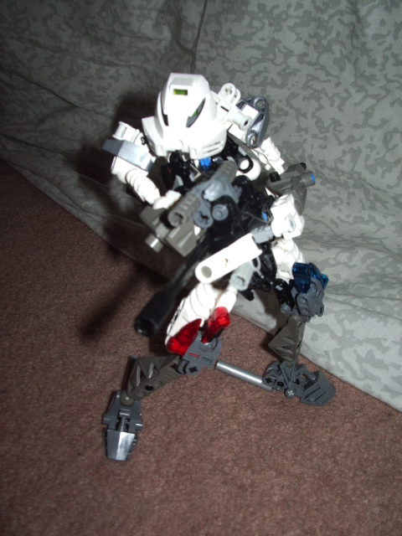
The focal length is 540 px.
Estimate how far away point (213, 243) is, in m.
0.242
